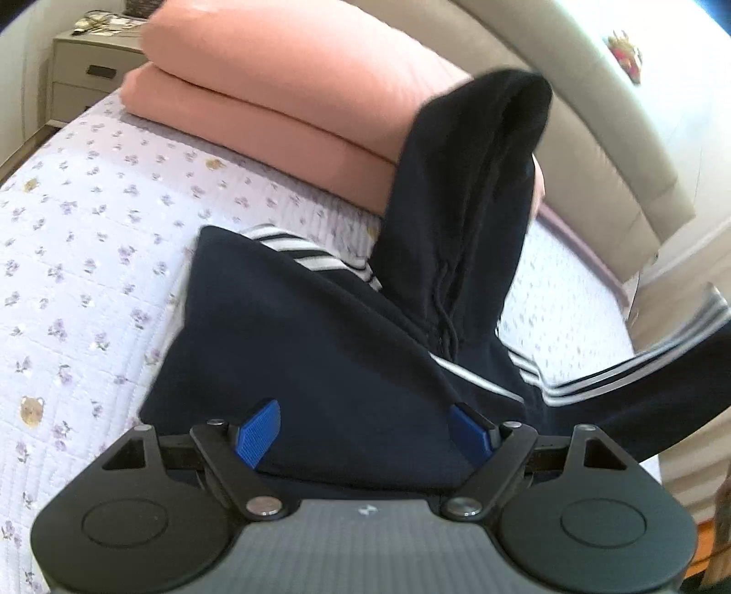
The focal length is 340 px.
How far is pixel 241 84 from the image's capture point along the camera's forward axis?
280 mm

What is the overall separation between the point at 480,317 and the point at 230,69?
40.6 centimetres

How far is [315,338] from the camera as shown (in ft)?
0.910

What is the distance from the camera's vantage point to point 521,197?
38.2 cm

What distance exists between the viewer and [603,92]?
68.9 centimetres

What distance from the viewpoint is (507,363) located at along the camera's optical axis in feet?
1.501

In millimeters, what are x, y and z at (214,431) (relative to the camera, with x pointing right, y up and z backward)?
(-48, -31, -89)

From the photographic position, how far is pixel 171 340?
218 millimetres

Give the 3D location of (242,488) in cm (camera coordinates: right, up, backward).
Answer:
(-2.9, -3.5, -6.3)

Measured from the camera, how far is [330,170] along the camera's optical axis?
1.248 feet

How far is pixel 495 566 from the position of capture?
43mm

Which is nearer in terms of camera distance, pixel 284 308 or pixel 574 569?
pixel 574 569

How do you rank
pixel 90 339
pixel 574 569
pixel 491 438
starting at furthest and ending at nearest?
pixel 90 339 > pixel 491 438 > pixel 574 569

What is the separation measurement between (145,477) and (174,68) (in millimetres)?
404

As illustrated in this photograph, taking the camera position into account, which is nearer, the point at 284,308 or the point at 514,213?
the point at 284,308

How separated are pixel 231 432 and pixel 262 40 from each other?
14.40 inches

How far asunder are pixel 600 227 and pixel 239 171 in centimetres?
123.3
